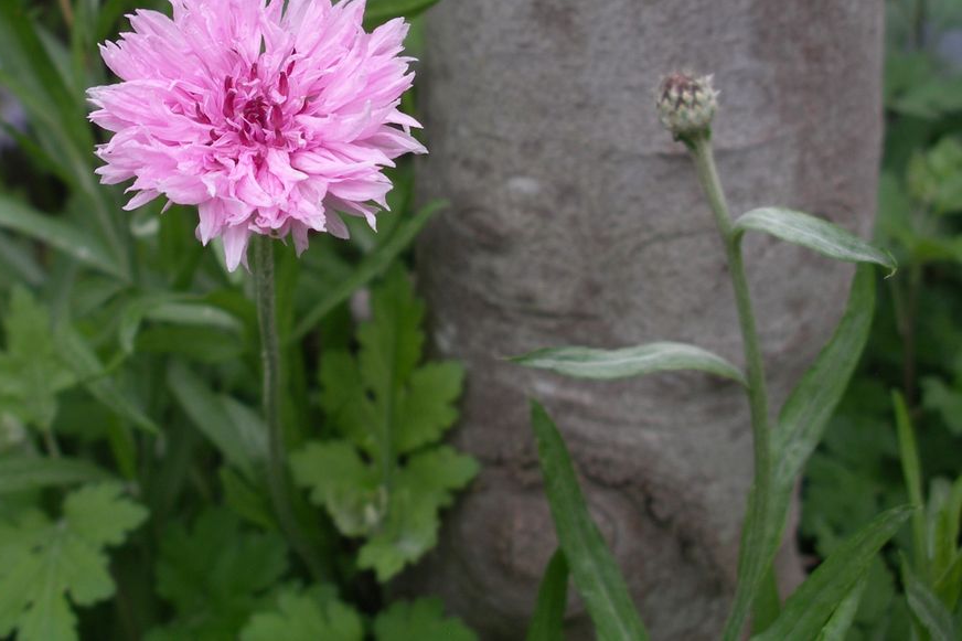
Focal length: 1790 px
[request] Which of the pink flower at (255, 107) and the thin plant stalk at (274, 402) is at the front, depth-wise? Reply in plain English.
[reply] The pink flower is in front.
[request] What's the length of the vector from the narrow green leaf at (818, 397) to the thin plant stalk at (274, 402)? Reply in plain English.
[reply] approx 8.2 centimeters
